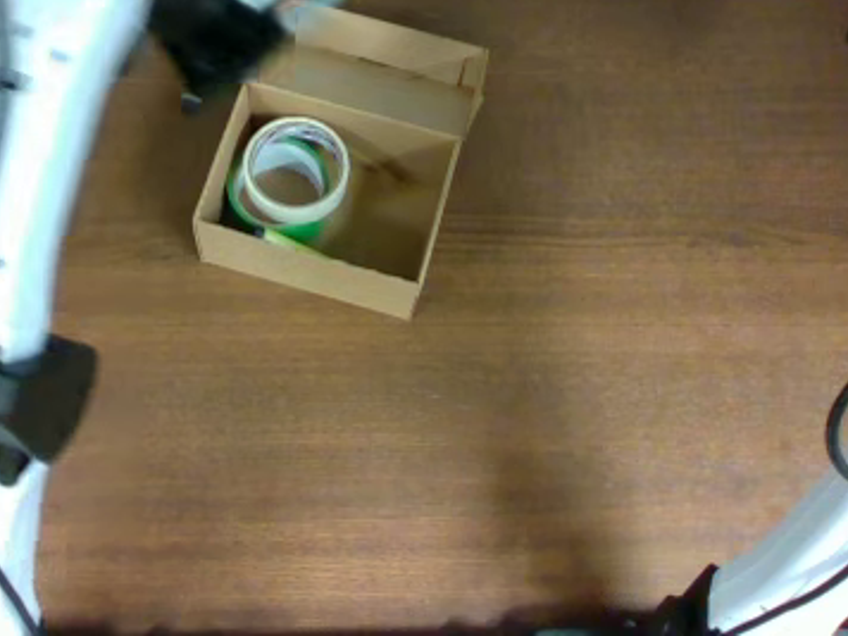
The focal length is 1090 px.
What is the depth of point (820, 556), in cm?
60.6
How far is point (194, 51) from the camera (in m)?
0.63
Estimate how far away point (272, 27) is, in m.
0.62
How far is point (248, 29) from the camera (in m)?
0.62
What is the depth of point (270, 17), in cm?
61.7
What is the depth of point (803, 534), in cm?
61.8
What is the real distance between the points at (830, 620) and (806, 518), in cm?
6.3
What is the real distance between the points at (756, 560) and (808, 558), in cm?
5.9
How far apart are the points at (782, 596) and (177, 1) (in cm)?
48.7
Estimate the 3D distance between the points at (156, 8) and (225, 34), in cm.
5.4
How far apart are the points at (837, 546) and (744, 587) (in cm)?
8.3
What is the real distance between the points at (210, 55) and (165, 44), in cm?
3.1
